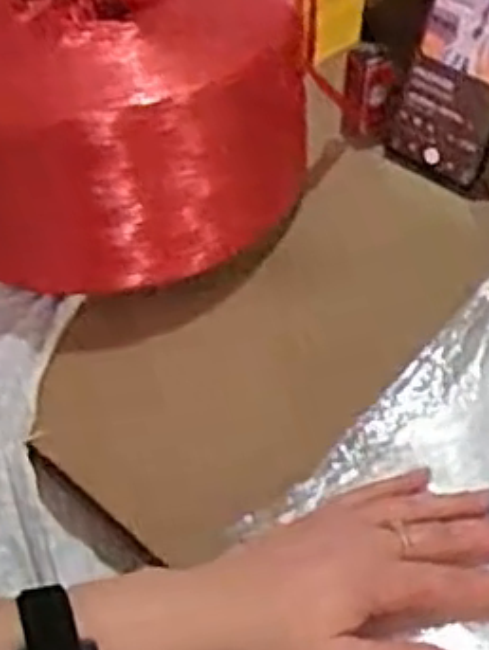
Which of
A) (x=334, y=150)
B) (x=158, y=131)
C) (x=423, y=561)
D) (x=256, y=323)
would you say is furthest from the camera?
(x=334, y=150)

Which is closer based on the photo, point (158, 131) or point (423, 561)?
point (423, 561)

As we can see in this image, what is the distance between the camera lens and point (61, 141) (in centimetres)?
62.0

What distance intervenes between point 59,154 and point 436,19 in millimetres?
266

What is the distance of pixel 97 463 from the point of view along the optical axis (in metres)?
0.671

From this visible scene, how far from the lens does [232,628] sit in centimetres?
51.6

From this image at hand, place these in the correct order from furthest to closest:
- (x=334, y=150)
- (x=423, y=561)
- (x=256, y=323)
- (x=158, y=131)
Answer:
(x=334, y=150) > (x=256, y=323) > (x=158, y=131) > (x=423, y=561)

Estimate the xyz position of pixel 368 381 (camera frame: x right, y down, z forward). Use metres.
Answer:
(0.075, 0.034, 0.690)

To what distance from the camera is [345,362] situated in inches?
27.02

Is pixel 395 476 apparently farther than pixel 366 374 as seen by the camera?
No

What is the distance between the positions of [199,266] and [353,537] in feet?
0.689

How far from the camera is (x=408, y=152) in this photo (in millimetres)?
793

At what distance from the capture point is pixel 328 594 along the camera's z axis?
0.522 metres

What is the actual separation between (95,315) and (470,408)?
0.226 m

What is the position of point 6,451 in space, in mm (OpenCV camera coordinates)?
(-121, 65, 602)

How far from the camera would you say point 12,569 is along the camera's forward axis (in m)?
0.590

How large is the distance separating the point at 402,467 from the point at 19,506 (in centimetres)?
19.7

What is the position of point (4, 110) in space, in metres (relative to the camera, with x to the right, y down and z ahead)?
(-0.129, -0.116, 0.644)

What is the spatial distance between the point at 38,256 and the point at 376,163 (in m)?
0.245

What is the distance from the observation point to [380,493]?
579mm

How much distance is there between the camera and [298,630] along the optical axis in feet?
1.689

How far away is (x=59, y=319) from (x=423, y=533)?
0.839 ft

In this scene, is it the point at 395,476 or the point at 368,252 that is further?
the point at 368,252
